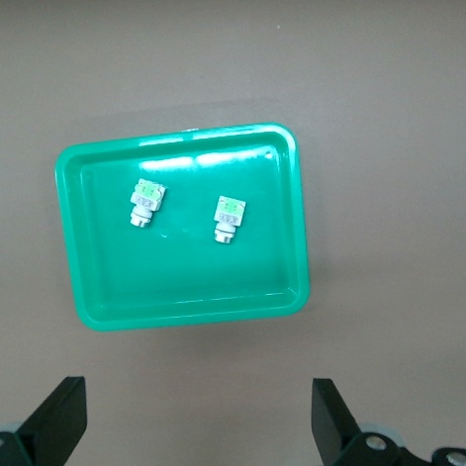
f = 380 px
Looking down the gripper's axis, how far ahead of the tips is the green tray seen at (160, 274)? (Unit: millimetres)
400 mm from the fingertips.
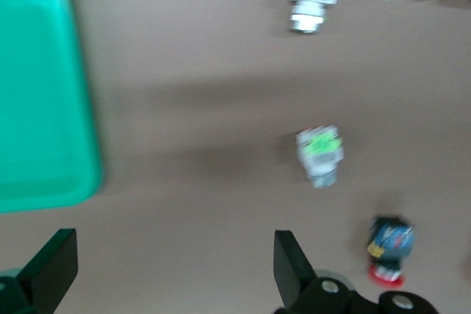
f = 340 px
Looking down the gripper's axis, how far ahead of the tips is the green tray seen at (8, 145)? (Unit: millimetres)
212 mm from the fingertips.
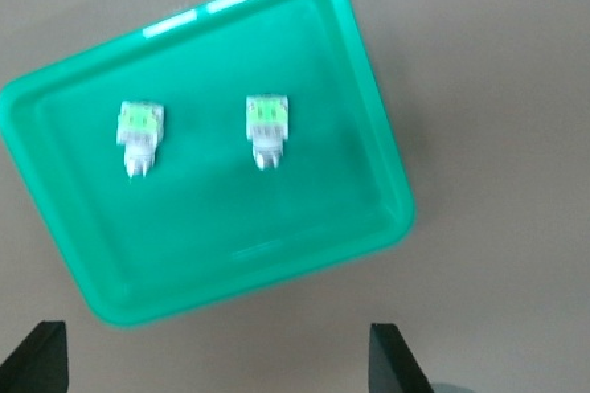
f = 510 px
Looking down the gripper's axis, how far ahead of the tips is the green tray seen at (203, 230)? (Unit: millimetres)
343 mm from the fingertips.
